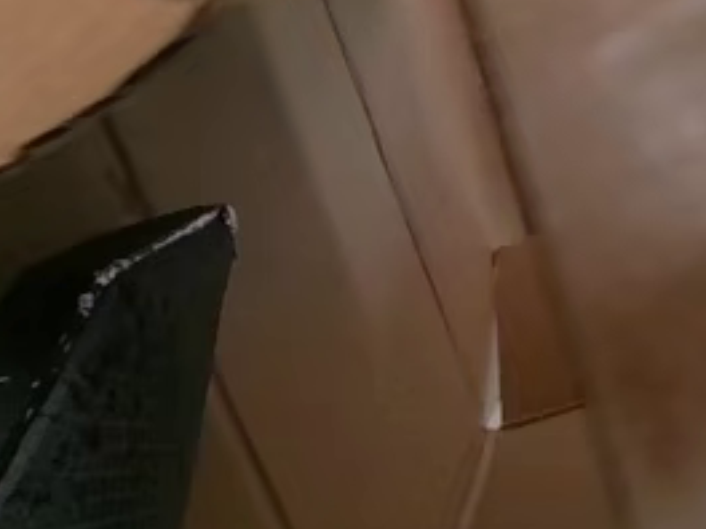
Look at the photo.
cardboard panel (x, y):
(528, 54)
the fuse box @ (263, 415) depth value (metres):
No fuse box in view.
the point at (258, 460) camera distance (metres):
0.115
